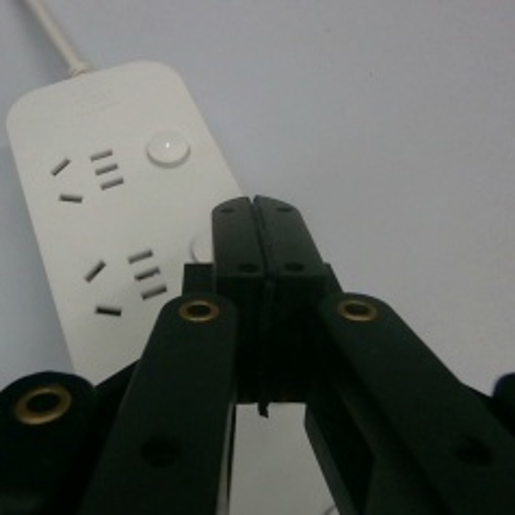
Question: Would a gripper nudging the power strip straight to the image's closest side edge push it right or left?
Answer: left

Question: Compared with the left side of the image, does the right side show less or more of the power strip?
Answer: less

Question: If a loop walks image rows from top to bottom, which of the round button seen at (167, 150) or the power strip does it hit last?
Answer: the power strip

Question: To slide the round button seen at (167, 150) to the horizontal centre of the photo, which way should it move, right or left?
Answer: right

